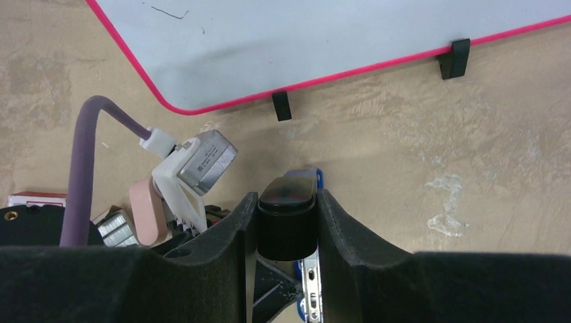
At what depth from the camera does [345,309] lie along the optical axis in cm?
7.6

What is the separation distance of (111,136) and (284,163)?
186 mm

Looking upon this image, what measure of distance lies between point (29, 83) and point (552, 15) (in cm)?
49.7

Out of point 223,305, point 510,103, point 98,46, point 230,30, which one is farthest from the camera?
point 98,46

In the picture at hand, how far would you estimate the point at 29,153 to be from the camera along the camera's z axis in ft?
1.041

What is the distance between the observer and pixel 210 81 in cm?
23.7

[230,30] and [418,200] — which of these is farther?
[418,200]

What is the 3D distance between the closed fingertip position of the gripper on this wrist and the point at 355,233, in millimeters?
64

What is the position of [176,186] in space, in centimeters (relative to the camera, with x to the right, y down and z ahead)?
(-7.4, 1.3, 19.0)

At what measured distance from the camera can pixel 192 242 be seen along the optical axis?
84 millimetres

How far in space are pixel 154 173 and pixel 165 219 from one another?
95 mm

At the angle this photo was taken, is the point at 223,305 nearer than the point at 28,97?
Yes

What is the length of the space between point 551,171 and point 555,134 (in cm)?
3.3

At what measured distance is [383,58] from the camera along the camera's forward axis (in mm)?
239

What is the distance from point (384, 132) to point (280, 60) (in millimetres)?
119

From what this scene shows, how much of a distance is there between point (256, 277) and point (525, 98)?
286 mm

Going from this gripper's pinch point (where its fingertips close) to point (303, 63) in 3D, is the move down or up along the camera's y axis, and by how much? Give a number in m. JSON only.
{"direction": "up", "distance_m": 0.098}

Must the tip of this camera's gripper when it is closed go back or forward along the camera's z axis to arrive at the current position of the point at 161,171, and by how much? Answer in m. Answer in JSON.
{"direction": "forward", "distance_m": 0.047}

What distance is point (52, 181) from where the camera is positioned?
0.316 metres

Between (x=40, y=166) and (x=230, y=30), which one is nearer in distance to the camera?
(x=230, y=30)

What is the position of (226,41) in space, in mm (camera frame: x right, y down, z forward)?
(-47, -91, 213)

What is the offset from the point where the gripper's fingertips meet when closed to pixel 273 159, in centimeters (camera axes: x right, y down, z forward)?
(-1.6, -2.2, 13.9)

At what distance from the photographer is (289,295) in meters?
0.262

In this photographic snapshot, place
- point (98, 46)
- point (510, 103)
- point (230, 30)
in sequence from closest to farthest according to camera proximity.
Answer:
point (230, 30)
point (510, 103)
point (98, 46)

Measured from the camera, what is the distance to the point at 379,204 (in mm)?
279

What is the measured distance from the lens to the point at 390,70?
27.2cm

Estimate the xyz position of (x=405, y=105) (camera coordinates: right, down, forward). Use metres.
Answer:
(0.107, -0.056, 0.272)
